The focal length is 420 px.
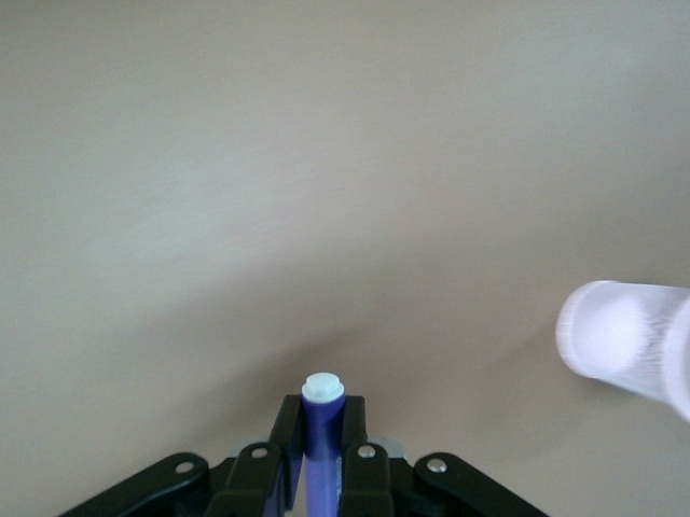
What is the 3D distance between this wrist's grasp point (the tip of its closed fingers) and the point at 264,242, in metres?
0.152

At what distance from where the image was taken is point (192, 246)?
0.907 ft

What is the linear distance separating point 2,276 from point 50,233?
37 millimetres

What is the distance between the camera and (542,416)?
13.44 inches

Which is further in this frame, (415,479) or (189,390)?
(189,390)

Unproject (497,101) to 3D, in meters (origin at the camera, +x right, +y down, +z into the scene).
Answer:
(0.116, -0.125, 0.322)

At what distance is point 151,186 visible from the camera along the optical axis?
27.0 cm

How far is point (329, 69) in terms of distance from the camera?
29.2 centimetres

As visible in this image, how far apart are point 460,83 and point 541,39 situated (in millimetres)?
81

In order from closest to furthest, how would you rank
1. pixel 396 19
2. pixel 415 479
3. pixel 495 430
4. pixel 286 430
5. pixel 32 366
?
pixel 415 479
pixel 286 430
pixel 32 366
pixel 396 19
pixel 495 430

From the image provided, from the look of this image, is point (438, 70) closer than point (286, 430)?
No

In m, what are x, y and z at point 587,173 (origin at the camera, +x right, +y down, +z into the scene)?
(0.197, -0.074, 0.342)

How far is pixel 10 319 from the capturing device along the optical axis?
0.834 ft

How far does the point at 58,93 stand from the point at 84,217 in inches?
3.04

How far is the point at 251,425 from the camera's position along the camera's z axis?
0.289 m

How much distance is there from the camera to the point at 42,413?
260 millimetres

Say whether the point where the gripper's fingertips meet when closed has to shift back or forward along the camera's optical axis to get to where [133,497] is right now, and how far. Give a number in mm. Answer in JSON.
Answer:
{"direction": "back", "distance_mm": 66}

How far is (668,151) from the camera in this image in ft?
1.182

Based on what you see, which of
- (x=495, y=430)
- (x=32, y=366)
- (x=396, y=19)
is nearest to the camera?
(x=32, y=366)

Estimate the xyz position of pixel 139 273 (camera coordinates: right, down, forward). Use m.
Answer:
(-0.135, 0.006, 0.270)

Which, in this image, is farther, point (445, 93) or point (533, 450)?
point (533, 450)

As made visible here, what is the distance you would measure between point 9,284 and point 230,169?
152 millimetres

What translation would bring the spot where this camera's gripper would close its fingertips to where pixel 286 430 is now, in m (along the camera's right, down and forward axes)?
(-0.010, -0.008, -0.029)

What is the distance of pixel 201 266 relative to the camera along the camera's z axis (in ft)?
0.913

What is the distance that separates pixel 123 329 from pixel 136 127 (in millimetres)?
130

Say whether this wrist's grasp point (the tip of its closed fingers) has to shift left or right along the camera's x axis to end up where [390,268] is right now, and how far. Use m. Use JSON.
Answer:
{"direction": "right", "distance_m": 0.041}

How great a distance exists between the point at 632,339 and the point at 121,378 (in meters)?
0.335
